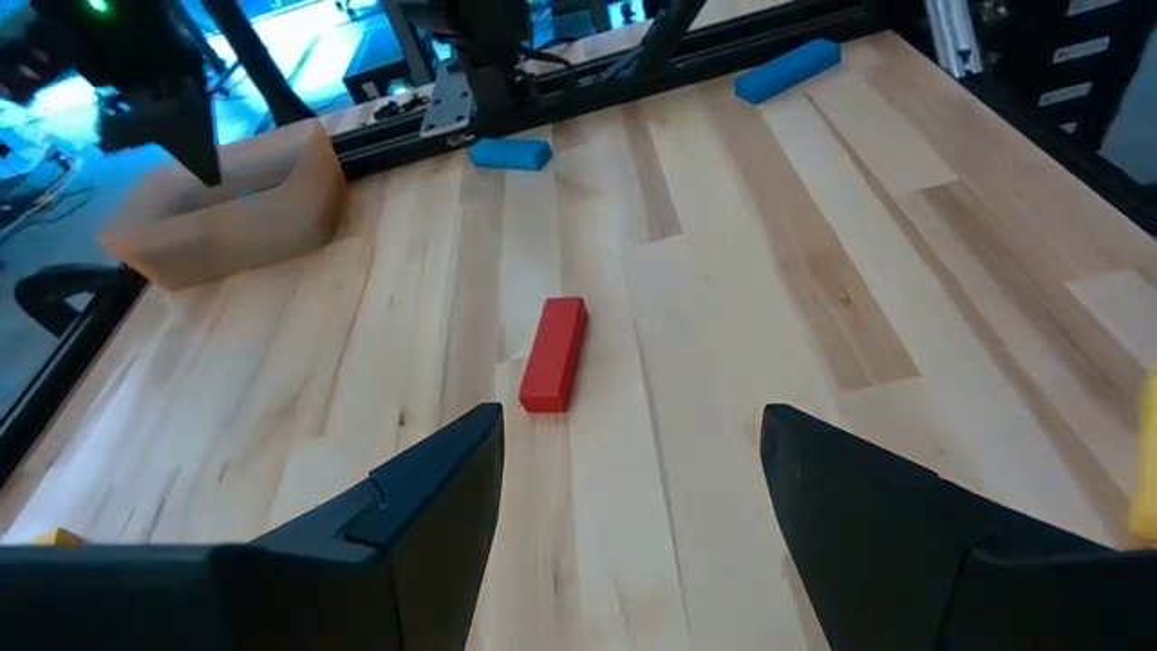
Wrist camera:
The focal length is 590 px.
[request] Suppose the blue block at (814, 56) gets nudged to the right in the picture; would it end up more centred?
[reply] No.
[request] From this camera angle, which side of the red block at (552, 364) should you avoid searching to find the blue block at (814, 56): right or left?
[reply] Left.
